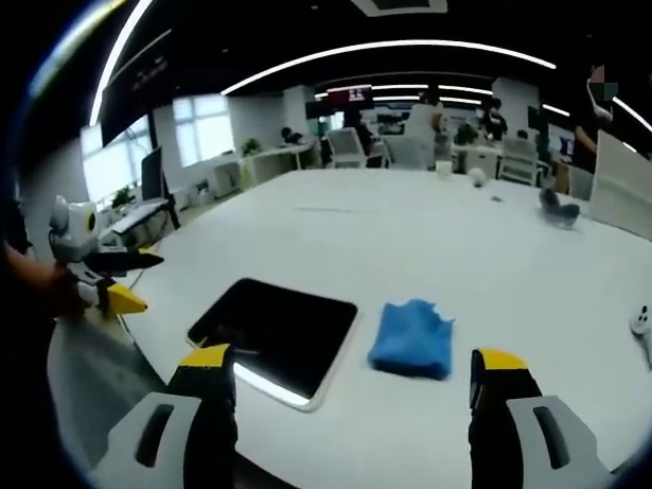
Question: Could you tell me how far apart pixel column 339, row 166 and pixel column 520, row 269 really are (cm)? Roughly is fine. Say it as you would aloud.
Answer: Two hundred thirty-nine centimetres

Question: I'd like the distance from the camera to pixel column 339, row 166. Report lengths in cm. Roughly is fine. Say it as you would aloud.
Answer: Two hundred forty-eight centimetres

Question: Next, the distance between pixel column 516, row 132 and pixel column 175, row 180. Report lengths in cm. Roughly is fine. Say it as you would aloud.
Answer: Seven hundred sixty centimetres

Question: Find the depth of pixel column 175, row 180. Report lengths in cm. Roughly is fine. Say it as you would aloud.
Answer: Three hundred ninety-nine centimetres

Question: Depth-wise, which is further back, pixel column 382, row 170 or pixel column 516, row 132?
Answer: Pixel column 516, row 132

